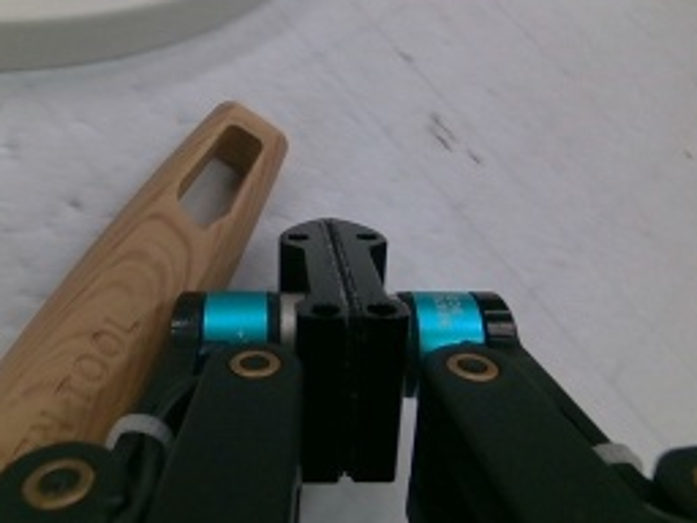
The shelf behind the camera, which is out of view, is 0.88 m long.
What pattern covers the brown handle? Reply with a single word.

Woodgrain

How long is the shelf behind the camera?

The shelf is 0.88 m long.

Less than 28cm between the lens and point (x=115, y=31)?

Yes.

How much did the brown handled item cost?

The photo doesn't show its price, so I can't tell.

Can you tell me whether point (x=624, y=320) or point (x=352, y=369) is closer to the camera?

Point (x=352, y=369).

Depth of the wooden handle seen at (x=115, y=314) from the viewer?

~7.6cm.

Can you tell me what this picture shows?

A black robotic gripper with bright blue cylindrical parts is closed above a pale surface, next to a brown wood-look handle with a slot near its end.

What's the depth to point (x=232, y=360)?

~6.6cm.

